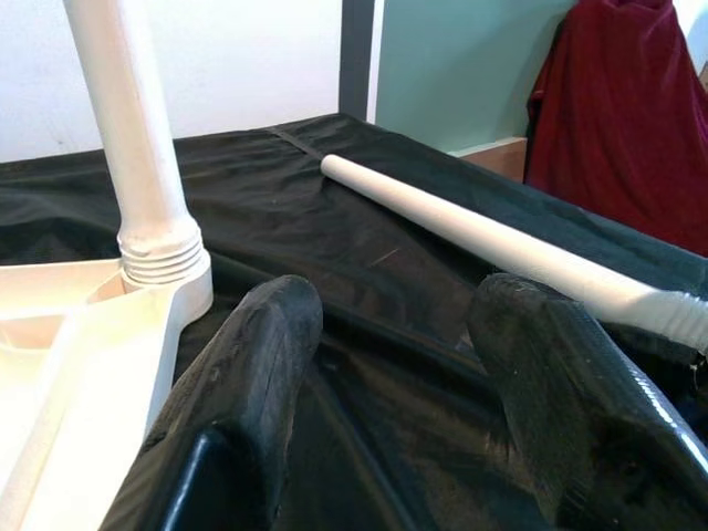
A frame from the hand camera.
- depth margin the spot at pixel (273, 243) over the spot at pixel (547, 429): 334mm
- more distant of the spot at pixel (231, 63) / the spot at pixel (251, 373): The spot at pixel (231, 63)
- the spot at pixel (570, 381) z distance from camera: 64mm
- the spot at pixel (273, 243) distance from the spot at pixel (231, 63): 393mm
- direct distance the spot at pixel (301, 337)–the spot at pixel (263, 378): 19mm
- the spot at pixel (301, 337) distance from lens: 83mm
